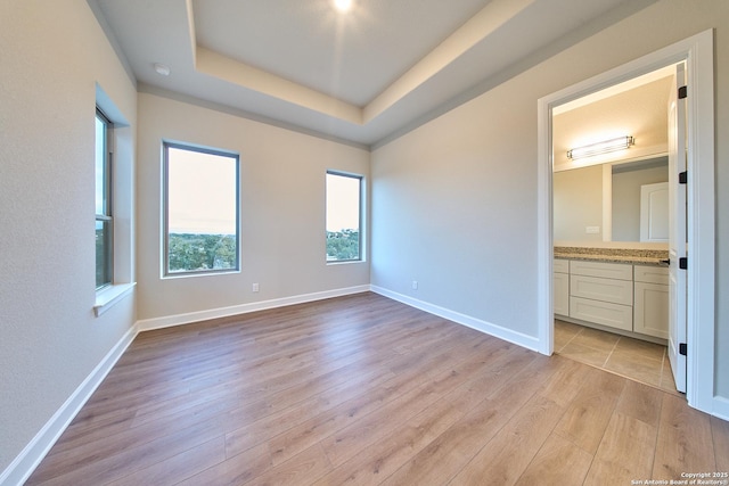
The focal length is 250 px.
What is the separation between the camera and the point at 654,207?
8.98ft

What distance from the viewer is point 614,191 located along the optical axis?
9.83 feet

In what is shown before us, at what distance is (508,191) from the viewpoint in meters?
2.49

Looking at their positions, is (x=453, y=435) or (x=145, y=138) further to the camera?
(x=145, y=138)

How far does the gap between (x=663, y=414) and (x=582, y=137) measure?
307 cm

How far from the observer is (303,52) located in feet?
8.57

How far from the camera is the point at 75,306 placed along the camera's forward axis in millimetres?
1543

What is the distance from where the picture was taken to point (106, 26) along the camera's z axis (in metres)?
1.92

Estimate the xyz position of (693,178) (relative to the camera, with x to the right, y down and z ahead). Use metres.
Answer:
(2.04, -0.40, 1.53)

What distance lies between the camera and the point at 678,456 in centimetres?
121

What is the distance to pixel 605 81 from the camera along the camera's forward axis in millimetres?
1865

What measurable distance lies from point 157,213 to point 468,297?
3739mm

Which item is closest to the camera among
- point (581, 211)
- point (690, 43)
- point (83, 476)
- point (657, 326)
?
point (83, 476)

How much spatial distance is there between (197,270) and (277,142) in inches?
81.4

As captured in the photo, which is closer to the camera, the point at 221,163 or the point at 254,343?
the point at 254,343

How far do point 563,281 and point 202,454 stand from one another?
3751mm

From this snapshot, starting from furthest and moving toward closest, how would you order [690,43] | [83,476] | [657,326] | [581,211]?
[581,211]
[657,326]
[690,43]
[83,476]

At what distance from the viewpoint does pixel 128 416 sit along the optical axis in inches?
58.8

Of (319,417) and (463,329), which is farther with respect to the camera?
(463,329)

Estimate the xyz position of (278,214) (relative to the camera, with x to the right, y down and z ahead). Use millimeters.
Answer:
(-1273, -421, 3635)

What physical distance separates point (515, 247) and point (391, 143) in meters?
2.57

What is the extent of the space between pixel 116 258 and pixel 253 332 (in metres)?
1.51

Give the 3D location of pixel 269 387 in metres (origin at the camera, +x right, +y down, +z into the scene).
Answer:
(-0.69, 1.04, 1.77)
